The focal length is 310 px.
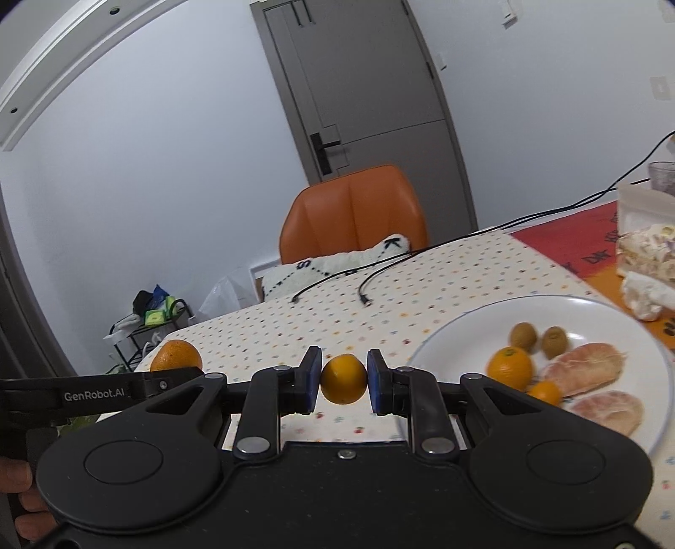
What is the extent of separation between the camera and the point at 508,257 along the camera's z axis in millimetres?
440

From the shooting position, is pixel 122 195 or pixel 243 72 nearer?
pixel 243 72

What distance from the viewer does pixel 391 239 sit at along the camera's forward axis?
2.799ft

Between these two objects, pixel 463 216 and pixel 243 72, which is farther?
pixel 463 216

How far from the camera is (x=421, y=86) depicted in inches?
59.76

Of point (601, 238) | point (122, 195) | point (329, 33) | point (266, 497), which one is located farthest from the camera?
point (122, 195)

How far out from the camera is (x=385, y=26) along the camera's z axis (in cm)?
138.1

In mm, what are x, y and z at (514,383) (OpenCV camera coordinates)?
(121, 76, 198)

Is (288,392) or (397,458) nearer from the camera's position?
(397,458)

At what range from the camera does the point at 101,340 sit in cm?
195.8

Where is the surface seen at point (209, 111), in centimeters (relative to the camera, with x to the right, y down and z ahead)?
(-79.7, -96.0, 151.1)

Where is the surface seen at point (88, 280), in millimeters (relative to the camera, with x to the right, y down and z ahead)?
(-1959, 16, 1791)

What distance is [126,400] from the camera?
0.12m

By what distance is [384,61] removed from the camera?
4.795 feet

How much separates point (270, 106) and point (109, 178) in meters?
1.19

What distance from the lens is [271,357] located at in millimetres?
400

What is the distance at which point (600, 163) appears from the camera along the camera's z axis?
648mm

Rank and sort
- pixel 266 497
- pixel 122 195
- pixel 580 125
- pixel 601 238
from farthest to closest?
pixel 122 195
pixel 580 125
pixel 601 238
pixel 266 497

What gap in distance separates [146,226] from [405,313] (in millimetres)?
1926

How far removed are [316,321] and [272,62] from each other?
1636 millimetres

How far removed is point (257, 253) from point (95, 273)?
1.33m

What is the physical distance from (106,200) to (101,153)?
0.34 m

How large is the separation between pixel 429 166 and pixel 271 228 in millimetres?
974
